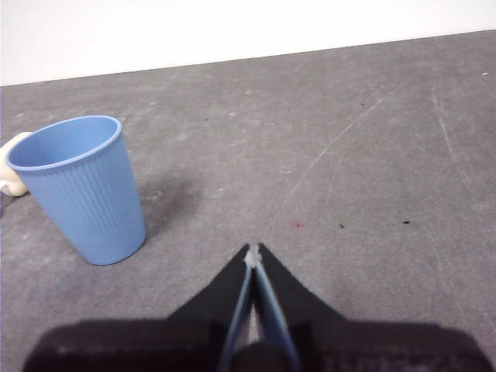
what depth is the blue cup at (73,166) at 0.234m
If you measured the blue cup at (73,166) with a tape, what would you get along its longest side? 0.120m
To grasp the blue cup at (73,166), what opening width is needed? 0.075m
